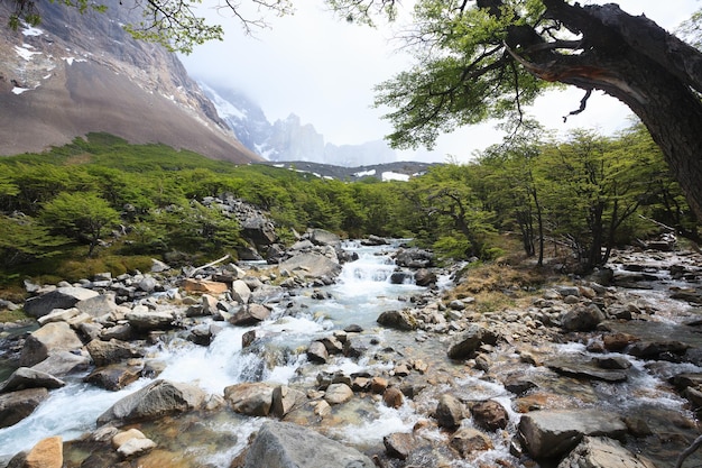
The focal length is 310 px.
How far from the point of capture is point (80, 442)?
4.79 m

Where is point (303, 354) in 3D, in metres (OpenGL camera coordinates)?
(-1.18, -2.96, -7.55)

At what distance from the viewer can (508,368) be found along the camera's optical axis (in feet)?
20.2

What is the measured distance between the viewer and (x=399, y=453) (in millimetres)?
4148

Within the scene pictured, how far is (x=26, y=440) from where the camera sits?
5.00m

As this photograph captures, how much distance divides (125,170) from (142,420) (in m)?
61.5

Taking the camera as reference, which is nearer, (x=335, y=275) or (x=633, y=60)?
(x=633, y=60)

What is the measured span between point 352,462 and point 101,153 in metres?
87.9

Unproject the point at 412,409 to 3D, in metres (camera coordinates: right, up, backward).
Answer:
(1.04, -2.96, -5.18)

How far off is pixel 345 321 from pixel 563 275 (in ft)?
31.8

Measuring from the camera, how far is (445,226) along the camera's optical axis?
18.7 metres

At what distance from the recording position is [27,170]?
700 inches

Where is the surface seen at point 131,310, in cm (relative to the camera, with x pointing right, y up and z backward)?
(-747, -260, -1041)

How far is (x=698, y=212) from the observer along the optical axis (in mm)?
2824

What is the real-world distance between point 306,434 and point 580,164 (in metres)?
13.9

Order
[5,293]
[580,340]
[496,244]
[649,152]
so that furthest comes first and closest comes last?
1. [496,244]
2. [5,293]
3. [649,152]
4. [580,340]

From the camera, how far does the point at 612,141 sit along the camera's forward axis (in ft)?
37.8

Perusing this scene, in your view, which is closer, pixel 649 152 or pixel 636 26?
pixel 636 26

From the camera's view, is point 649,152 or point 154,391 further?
point 649,152

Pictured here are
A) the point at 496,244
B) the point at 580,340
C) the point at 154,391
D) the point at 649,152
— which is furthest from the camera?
the point at 496,244

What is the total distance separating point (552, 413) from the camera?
418 cm

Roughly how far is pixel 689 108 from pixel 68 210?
19918mm

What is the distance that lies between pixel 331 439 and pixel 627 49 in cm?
577
